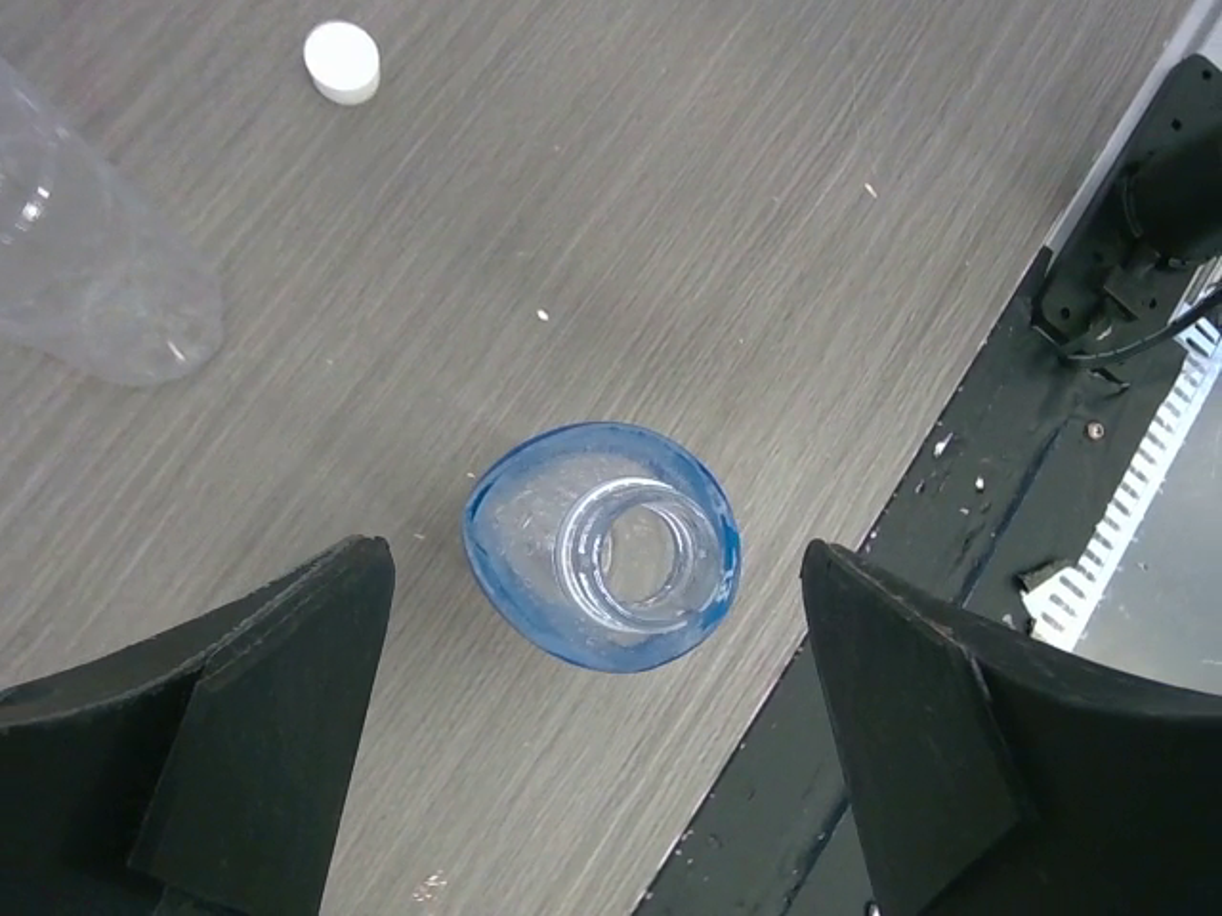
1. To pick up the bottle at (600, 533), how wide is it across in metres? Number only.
0.059
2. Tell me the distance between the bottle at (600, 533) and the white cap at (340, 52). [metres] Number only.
0.287
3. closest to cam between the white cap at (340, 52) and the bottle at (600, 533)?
bottle
